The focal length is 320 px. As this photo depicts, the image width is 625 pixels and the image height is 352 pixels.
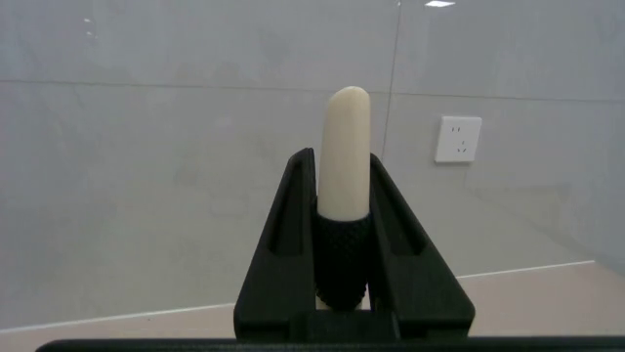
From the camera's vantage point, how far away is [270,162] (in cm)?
51.4

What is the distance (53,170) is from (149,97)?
0.171 m

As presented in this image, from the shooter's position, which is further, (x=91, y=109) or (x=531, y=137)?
(x=531, y=137)

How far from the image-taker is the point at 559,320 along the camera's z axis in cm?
61.3

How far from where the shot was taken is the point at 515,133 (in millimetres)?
631

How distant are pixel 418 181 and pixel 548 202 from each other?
38.0 cm

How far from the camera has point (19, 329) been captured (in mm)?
488

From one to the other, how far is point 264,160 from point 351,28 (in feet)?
0.790

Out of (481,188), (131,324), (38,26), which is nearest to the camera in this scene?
(38,26)

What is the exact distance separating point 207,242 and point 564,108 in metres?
0.757

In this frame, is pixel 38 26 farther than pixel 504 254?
No

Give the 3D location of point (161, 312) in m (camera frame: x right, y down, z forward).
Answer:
(-0.259, 0.228, 0.548)

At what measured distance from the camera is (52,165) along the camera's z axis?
1.429 ft

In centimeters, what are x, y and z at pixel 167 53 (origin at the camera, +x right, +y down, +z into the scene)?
(-19.2, -17.3, 42.2)

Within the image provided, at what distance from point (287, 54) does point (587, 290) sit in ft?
2.763

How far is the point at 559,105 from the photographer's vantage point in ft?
2.084

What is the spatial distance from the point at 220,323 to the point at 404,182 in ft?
1.369

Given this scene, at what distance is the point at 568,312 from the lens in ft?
2.089

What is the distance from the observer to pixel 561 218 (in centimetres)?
76.2

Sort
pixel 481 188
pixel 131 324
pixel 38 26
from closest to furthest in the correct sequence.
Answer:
pixel 38 26
pixel 131 324
pixel 481 188

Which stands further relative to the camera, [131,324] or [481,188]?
[481,188]

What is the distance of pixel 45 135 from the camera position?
421 millimetres

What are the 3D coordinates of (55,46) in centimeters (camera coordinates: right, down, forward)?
(-31.8, -17.0, 39.0)
